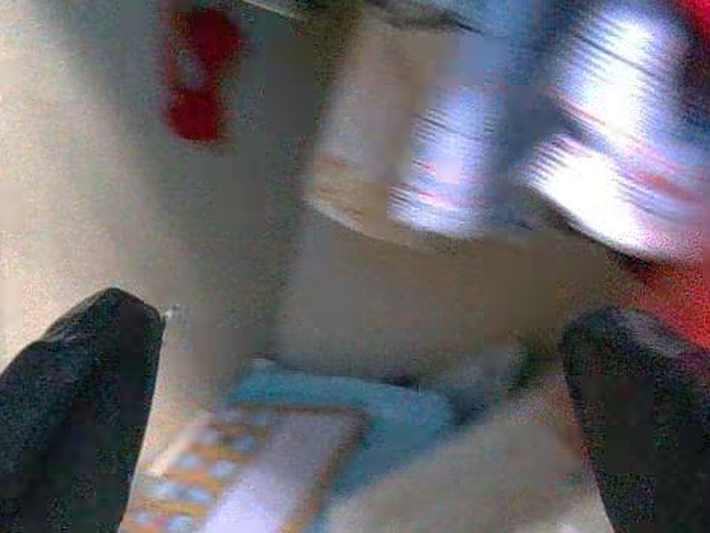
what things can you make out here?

two black gripper fingers, a small red thing, some shiny silvery-white and blue items, a light blue item, and something pale with an orange pattern.

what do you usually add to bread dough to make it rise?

yeast

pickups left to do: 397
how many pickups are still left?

397 pickups

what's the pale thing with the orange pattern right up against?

a light blue item

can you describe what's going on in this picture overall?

it's a very blurry close-up with two dark gripper fingers poking in from the lower corners. between and beyond them are some colorful items on a beige-brown surface, including shiny stuff at the upper right. the blur makes most of them hard to identify.

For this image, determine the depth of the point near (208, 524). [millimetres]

512 mm

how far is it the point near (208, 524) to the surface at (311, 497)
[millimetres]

93 mm

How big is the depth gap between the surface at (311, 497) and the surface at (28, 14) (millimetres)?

155 mm

